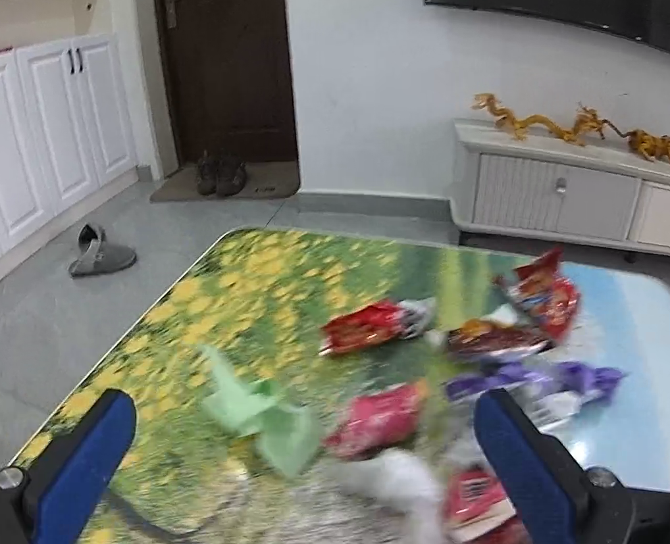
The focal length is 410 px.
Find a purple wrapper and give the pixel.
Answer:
[536,383]

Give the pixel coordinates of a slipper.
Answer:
(101,258)

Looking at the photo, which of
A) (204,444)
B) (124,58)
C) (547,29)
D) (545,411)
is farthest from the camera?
(124,58)

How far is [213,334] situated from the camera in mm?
356

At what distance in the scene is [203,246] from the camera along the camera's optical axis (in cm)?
147.0

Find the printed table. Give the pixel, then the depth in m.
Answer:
[206,330], 0.360 m

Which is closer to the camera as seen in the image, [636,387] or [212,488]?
[212,488]

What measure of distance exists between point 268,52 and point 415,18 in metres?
1.013

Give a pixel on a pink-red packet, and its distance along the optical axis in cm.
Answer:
[378, 419], 23.6 cm

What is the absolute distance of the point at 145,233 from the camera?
5.242 ft

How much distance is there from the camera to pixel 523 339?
270mm

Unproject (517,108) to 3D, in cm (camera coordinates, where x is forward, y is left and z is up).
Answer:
(126.0, -66.3, 58.2)

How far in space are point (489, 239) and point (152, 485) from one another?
1.340m

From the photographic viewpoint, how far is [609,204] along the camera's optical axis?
107.8cm

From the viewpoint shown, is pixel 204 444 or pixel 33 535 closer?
pixel 33 535

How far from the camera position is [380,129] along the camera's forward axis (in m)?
1.435

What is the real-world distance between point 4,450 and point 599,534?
1129mm

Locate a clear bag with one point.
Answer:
(411, 478)

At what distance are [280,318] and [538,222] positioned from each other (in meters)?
1.085

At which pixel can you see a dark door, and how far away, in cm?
(226, 21), 184.7 cm

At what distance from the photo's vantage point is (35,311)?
1.138 metres

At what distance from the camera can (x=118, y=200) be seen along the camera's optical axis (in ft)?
6.436

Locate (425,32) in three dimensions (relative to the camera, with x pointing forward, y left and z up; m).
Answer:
(1.194, -0.325, 0.821)
